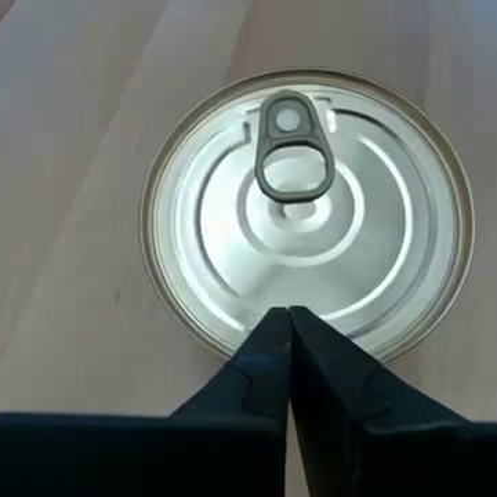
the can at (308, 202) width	0.08 meters
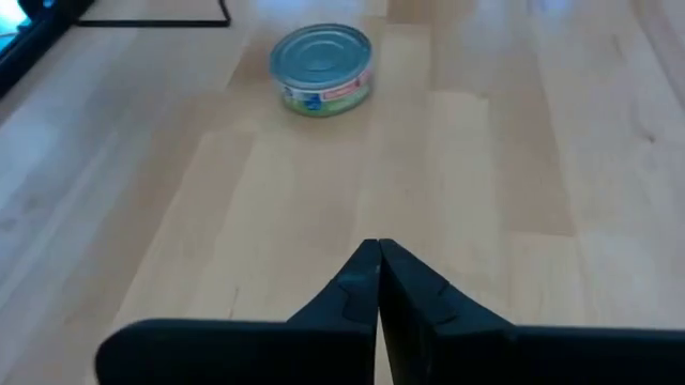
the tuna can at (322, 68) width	0.08 meters
